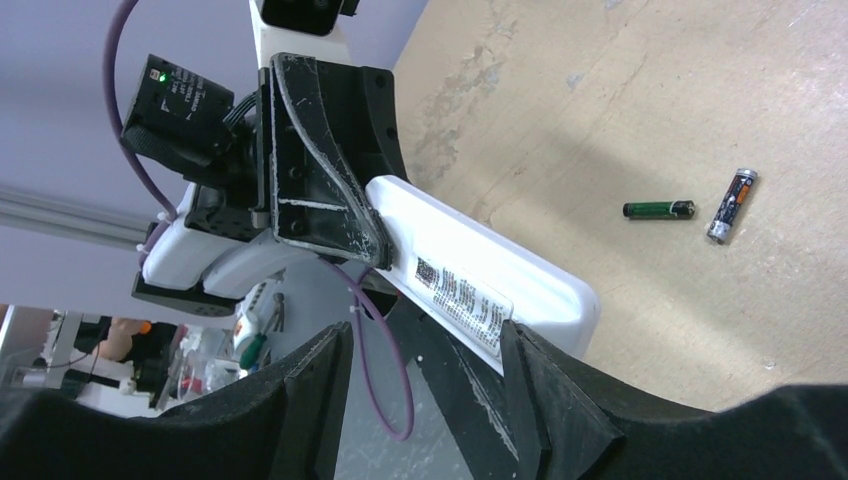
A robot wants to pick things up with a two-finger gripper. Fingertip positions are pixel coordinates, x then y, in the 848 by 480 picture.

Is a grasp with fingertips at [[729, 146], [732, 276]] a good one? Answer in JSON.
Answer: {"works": false, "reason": "blocked"}

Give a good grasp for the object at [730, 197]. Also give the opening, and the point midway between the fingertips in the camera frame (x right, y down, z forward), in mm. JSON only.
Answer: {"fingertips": [[709, 263], [768, 152]], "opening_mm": 70, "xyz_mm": [176, -22, 247]}

